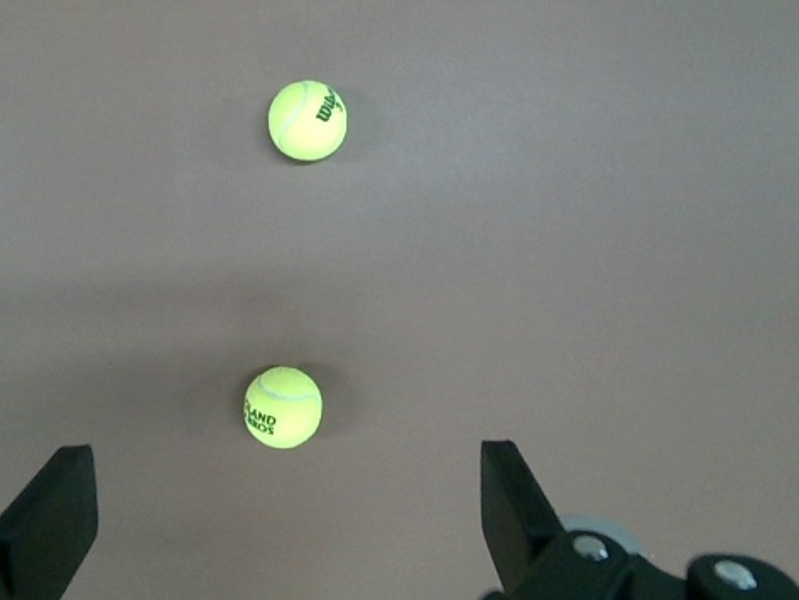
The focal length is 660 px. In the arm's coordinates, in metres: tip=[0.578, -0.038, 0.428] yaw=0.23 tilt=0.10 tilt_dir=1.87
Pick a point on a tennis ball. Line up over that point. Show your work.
Tennis ball: at (284, 406)
Where the gripper would land: (319, 273)
Gap right in the picture ≈ -0.029 m
Gap up in the picture ≈ -0.103 m
Picture right, in the arm's axes = (cos(yaw), sin(yaw)) = (cos(0.23), sin(0.23)) = (0.974, 0.228)
Picture up, in the arm's axes = (-sin(yaw), cos(yaw)) = (-0.228, 0.974)
Move = gap right * picture right + gap up * picture up = -0.029 * (0.974, 0.228) + (-0.103) * (-0.228, 0.974) = (-0.005, -0.107) m
Target = tip + move = (0.578, -0.038) + (-0.005, -0.107) = (0.573, -0.145) m
Distance to move = sqrt((-0.005)^2 + (-0.107)^2) = 0.107 m
Lined up already (within 0.02 m)? 0.107 >= 0.02, so no
